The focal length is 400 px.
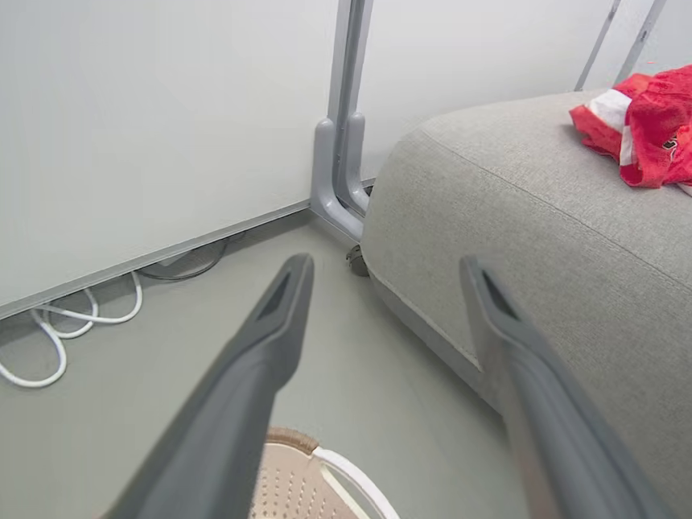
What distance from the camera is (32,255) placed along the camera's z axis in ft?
1.705

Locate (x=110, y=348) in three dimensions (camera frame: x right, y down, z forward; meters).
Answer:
(-0.326, 0.124, 0.593)

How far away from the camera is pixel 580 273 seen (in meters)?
0.335

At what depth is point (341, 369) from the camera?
1.956ft

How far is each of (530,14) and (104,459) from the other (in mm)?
1160

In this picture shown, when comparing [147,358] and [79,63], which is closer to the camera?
[79,63]

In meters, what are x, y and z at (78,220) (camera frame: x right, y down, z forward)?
(-0.335, -0.051, 0.531)

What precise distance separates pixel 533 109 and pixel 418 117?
1.161ft

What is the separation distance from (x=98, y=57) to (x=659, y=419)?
0.657 meters

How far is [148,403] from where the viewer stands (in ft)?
1.759

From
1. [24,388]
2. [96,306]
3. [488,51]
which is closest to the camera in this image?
[24,388]

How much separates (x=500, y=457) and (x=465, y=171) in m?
0.379

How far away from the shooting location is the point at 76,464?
47.7cm

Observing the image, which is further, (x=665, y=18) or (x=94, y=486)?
(x=665, y=18)

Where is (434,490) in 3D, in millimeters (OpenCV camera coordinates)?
(108, 281, 475)

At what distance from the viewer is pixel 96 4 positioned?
408mm

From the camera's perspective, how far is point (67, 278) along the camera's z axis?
1.859 ft

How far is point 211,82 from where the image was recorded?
0.530 metres

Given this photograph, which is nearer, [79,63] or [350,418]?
[79,63]

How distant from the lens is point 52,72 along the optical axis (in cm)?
42.1

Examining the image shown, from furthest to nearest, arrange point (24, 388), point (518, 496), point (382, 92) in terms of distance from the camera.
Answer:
point (382, 92), point (24, 388), point (518, 496)

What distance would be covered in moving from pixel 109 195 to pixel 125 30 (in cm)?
20.4

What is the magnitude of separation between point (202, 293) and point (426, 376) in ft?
1.272
